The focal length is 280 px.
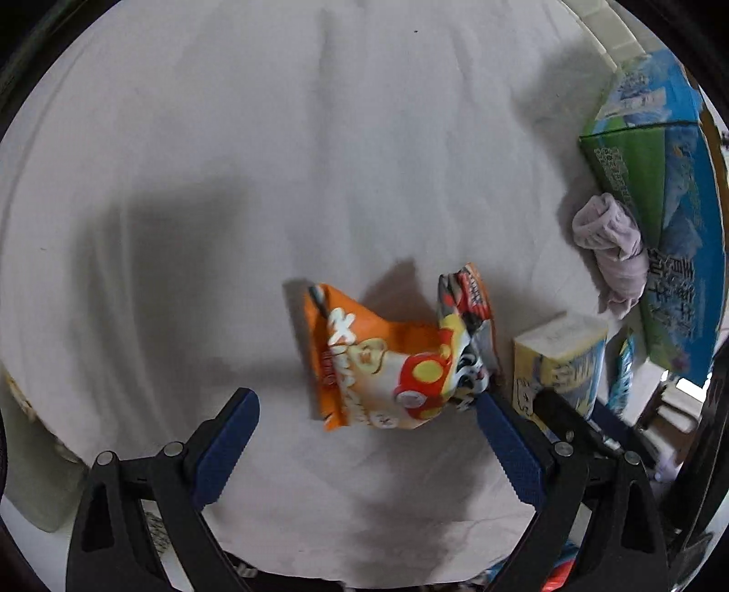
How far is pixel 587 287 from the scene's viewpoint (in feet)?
0.601

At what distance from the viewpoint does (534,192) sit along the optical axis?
163 millimetres

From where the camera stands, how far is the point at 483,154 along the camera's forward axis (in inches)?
6.11

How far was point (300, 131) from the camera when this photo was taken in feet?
0.470

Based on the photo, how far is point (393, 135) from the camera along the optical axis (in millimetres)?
149

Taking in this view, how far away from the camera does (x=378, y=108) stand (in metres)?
0.144

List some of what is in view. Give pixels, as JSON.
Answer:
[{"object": "box", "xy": [661, 219]}, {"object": "rolled lilac cloth", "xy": [611, 246]}, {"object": "grey-covered table", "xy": [274, 160]}, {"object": "orange snack bag", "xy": [392, 364]}]

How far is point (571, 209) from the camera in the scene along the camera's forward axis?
0.170 metres
